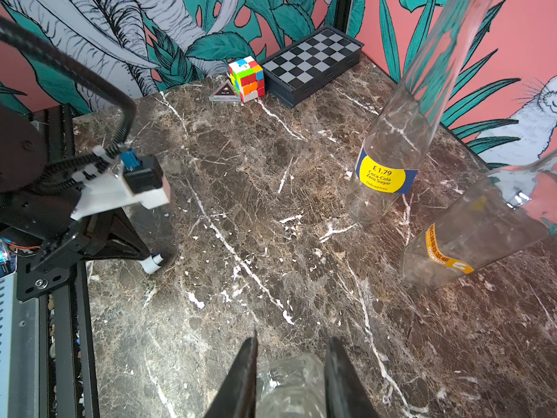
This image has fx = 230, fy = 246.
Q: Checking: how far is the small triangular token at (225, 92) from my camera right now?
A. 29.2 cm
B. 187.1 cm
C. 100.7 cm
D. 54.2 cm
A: D
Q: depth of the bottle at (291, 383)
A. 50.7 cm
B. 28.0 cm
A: B
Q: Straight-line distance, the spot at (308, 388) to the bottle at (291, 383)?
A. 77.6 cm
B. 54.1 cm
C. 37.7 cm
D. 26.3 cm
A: D
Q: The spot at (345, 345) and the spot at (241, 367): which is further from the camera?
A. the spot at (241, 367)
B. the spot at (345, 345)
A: B
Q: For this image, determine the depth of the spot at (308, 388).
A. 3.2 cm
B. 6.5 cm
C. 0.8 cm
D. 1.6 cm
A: B
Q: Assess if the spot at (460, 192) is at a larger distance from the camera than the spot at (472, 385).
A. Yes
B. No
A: A
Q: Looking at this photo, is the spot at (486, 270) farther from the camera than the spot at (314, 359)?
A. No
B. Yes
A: B
